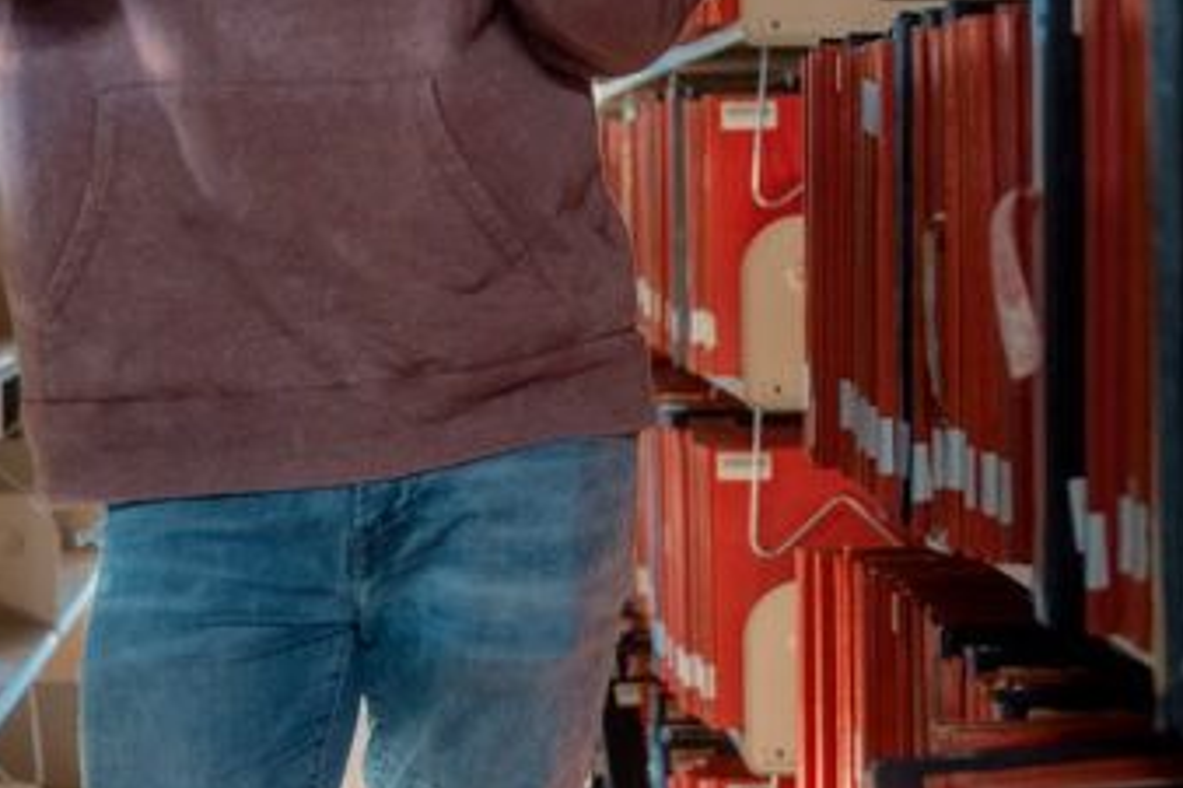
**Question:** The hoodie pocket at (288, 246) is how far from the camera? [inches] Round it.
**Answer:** 79 inches.

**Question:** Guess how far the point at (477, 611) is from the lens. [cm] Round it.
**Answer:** 201 centimeters.

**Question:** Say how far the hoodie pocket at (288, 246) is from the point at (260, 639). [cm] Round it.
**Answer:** 23 centimeters.

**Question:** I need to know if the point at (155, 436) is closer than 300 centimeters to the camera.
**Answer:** Yes.

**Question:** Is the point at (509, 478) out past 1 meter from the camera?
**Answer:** Yes.

